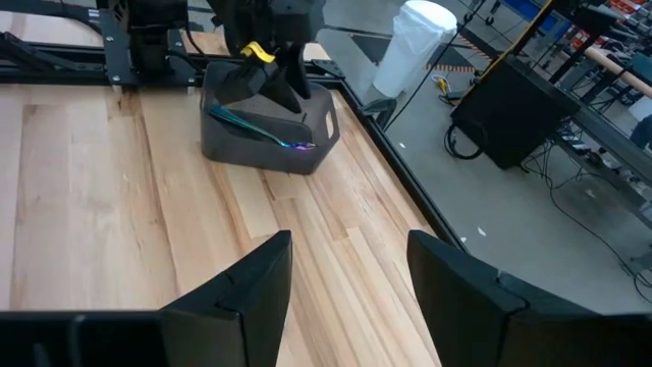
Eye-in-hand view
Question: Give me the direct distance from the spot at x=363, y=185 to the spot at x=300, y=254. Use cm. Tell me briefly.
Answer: I get 18.2 cm.

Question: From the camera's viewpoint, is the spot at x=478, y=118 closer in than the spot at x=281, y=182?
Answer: nope

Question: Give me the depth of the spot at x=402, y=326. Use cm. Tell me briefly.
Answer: Approximately 41.5 cm.

